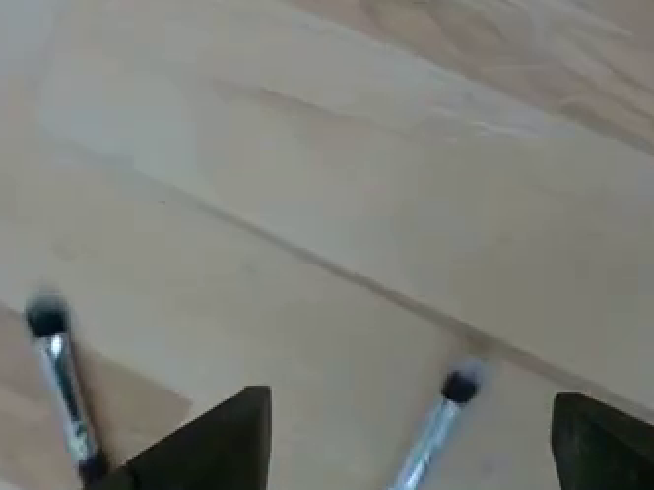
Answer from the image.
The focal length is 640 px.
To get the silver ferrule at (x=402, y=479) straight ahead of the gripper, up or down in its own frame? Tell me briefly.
Go down.
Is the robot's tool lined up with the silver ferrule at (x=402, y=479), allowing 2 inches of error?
yes
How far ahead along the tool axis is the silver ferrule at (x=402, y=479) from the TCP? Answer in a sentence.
Along the gripper's pointing direction, the silver ferrule at (x=402, y=479) lies ahead of the fingertips by 22 millimeters.
